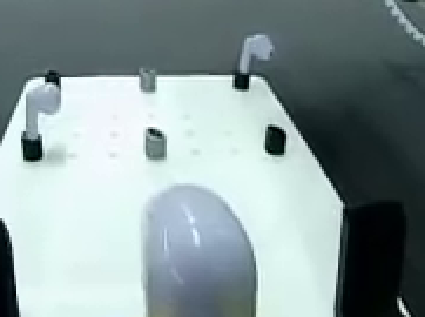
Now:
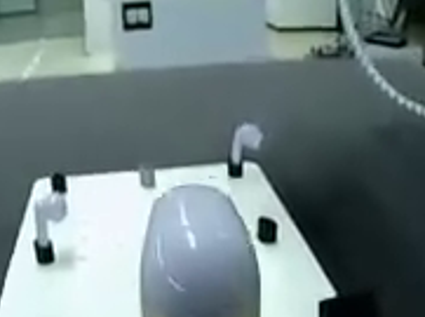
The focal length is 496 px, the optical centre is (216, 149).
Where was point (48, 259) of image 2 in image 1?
[36, 155]
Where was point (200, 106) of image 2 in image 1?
[208, 23]
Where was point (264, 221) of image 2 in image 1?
[272, 130]
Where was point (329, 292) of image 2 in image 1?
[343, 205]
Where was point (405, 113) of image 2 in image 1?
[420, 51]
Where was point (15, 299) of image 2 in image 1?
out of view
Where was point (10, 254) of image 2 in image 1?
out of view
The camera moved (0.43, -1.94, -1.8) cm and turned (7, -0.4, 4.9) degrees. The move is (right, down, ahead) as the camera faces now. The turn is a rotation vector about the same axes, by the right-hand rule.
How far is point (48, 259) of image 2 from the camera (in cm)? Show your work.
Same point in image 1: (36, 155)
Lens distortion: too large to triangulate
Depth by eye: about 24.3 cm
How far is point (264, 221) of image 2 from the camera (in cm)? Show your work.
Same point in image 1: (272, 130)
Lens distortion: small
Corrected for the turn = (272, 130) rotated by (-7, 0.4, -4.9) degrees = (276, 186)
Parallax in y = 186 - 221 = -35 px
Pixels from centre = 186 - 149 = 37 px
Depth = (focal length * move down - pixels from centre * move ahead) / parallax = (496 * (-1.94) - 37 * (-1.8)) / (-35) = (-962.24 - (-66.6)) / (-35) = -895.64 / (-35) = 25.6 cm
